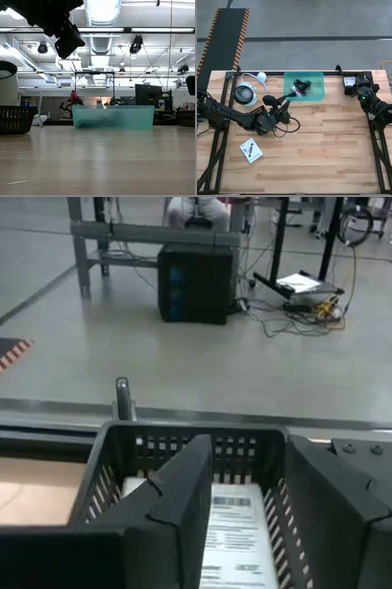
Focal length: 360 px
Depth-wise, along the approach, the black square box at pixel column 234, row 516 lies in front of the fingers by 73 mm.
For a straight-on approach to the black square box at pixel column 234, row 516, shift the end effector 3 mm left and 85 mm down.
